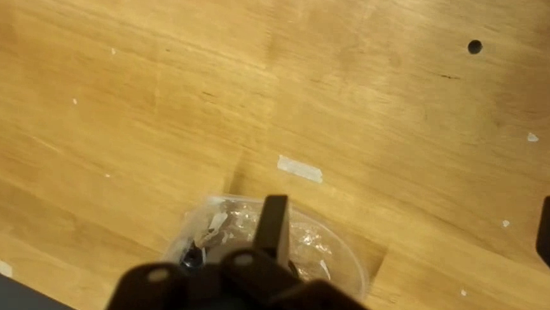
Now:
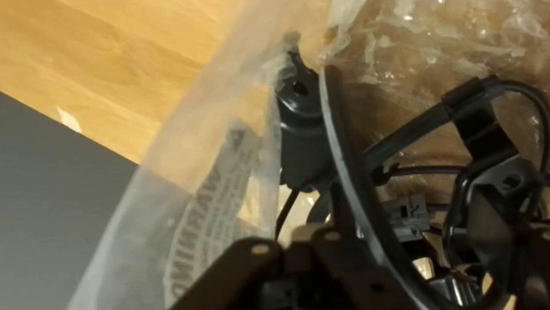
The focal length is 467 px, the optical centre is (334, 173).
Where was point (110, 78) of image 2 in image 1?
[59, 242]
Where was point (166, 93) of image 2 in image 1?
[101, 253]
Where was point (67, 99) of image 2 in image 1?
[11, 254]
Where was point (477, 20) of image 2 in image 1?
hidden
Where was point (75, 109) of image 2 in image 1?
[15, 261]
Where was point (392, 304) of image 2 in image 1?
on the gripper
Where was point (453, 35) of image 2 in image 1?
hidden
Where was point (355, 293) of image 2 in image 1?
on the gripper
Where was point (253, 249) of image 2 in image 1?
on the gripper
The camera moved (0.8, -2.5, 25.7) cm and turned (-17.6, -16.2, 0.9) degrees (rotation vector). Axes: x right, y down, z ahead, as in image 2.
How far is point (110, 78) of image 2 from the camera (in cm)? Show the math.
Match in image 1: (59, 242)
Lens distortion: small
With the camera's turn undone = (59, 242) rotated by (17.6, 16.2, -0.9) degrees = (215, 100)
Parallax in x = 215 - 110 = 105 px
Pixels from centre = 215 - 334 = -119 px
Depth = (focal length × move right - pixels from centre × move ahead) / parallax = (467 × 0.8 - (-119) × 25.7) / 105 = (373.6 - (-3058.3)) / 105 = 3431.9 / 105 = 32.7 cm
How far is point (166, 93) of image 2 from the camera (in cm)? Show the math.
Match in image 1: (101, 253)
Lens distortion: small
With the camera's turn undone = (101, 253) rotated by (17.6, 16.2, -0.9) degrees = (251, 109)
Parallax in x = 251 - 166 = 85 px
Pixels from centre = 251 - 334 = -83 px
Depth = (focal length × move right - pixels from centre × move ahead) / parallax = (467 × 0.8 - (-83) × 25.7) / 85 = (373.6 - (-2133.1)) / 85 = 2506.7 / 85 = 29.5 cm
